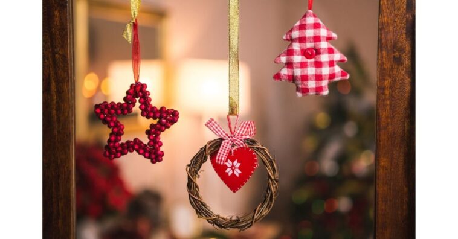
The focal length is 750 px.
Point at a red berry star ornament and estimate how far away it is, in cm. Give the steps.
Location: (127, 109)
Endpoints: (135, 2), (139, 154)
Size in the image = sqrt((139 - 135)^2 + (154 - 2)^2) = 152 px
Physical size: about 17.4 cm
Depth = focal length * physical size / size in the image = 750 * 17.4 / 152 = 85.9 cm
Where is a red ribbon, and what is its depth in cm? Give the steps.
Location: (136, 52)
Endpoints: (135, 19), (136, 81)
Size in the image = sqrt((136 - 135)^2 + (81 - 19)^2) = 62 px
Physical size: about 7.2 cm
Depth = focal length * physical size / size in the image = 750 * 7.2 / 62 = 87.1 cm
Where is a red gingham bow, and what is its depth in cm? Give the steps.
Location: (232, 138)
Endpoints: (216, 154), (254, 123)
Size in the image = sqrt((254 - 216)^2 + (154 - 123)^2) = 49 px
Physical size: about 5.5 cm
Depth = focal length * physical size / size in the image = 750 * 5.5 / 49 = 84.2 cm
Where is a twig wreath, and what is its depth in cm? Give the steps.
Location: (245, 217)
Endpoints: (187, 187), (278, 187)
Size in the image = 278 - 187 = 91 px
Physical size: about 10.2 cm
Depth = focal length * physical size / size in the image = 750 * 10.2 / 91 = 84.1 cm
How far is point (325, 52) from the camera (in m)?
0.820
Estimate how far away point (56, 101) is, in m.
0.890
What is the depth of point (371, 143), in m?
0.856
